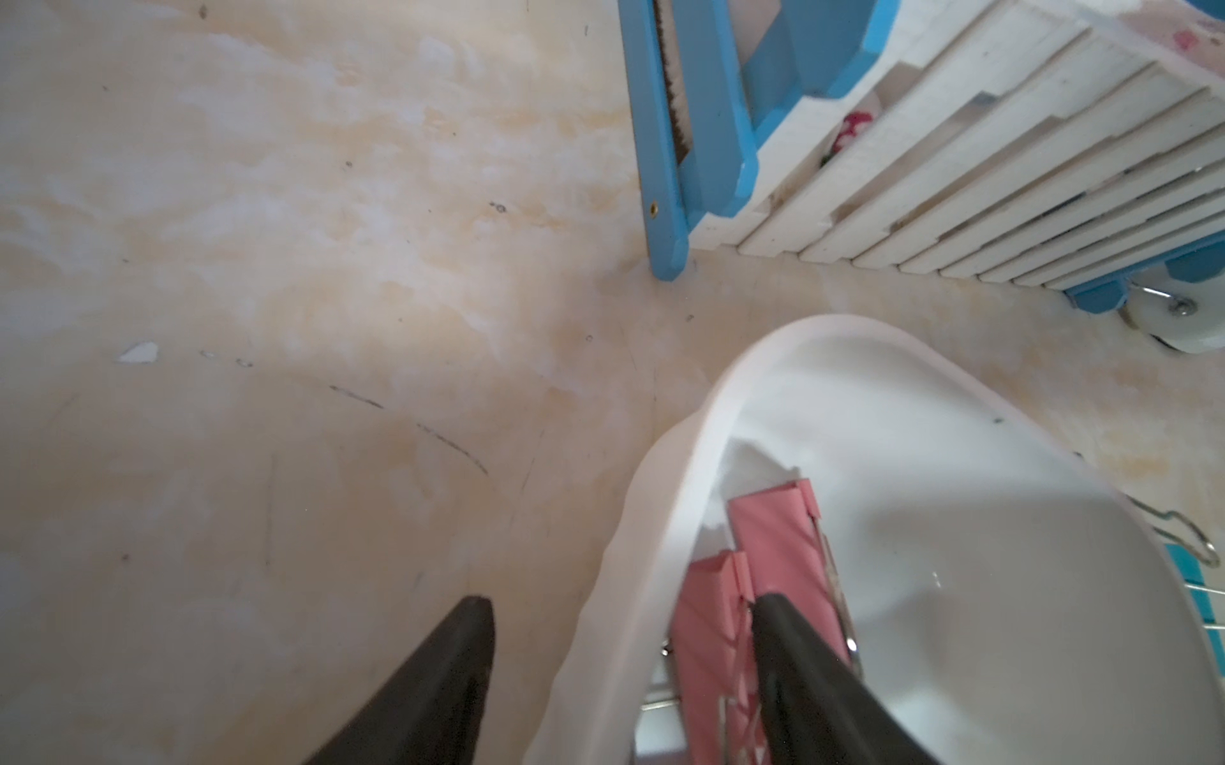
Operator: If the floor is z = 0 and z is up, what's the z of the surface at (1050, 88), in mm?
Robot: 88 mm
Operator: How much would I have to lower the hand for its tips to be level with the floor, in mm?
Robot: 32 mm
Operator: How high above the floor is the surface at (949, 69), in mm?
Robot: 83 mm
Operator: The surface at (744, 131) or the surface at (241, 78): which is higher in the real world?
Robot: the surface at (744, 131)
